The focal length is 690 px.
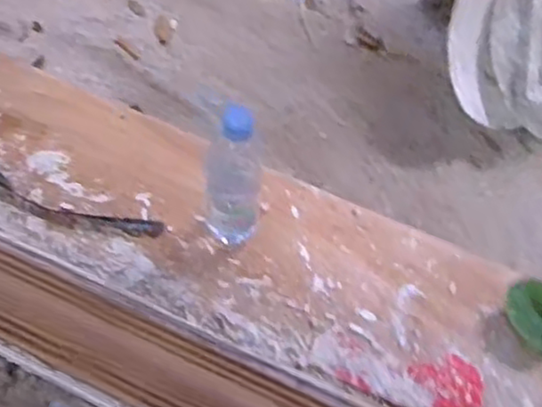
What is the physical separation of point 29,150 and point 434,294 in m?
0.59

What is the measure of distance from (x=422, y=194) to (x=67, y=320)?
1.38 m

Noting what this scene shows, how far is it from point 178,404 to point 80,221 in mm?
293

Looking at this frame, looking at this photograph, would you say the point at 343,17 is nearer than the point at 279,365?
No

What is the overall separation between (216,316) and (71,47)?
1550mm

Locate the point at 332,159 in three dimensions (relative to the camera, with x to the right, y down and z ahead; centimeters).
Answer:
(17.6, -12.4, 205.6)

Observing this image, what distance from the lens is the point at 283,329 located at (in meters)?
0.86

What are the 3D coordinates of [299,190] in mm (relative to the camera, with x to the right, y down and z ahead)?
(37, -17, 954)

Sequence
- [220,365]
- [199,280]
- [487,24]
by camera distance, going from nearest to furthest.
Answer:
[220,365]
[199,280]
[487,24]

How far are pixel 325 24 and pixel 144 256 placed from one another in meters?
1.53

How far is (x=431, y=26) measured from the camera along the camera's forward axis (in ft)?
7.00

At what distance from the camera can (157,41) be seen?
7.335 feet

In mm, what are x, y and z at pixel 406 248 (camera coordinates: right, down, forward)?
(175, 61, 921)

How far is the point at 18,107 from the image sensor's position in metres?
1.01

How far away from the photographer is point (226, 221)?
2.956ft

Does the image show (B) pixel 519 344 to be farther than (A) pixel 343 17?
No

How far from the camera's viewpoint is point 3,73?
41.23 inches

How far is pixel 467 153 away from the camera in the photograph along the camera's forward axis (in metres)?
2.03

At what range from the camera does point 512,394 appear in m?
0.83

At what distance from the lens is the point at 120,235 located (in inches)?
35.81

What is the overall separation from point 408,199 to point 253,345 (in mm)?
1238

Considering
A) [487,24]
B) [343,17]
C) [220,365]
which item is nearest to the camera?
[220,365]

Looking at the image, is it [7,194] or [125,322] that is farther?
[7,194]
